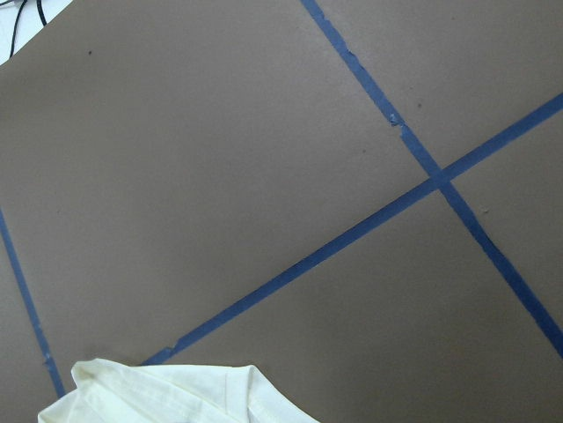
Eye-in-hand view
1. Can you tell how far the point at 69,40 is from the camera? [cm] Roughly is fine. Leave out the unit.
46
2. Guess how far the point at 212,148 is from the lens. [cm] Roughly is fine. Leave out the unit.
38
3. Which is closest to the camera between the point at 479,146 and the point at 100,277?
point at 479,146
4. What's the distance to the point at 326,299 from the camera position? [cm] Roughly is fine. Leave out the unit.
32
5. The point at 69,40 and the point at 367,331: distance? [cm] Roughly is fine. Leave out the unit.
44
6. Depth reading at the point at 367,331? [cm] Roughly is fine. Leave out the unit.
31
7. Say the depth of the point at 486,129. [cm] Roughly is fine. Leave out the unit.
30
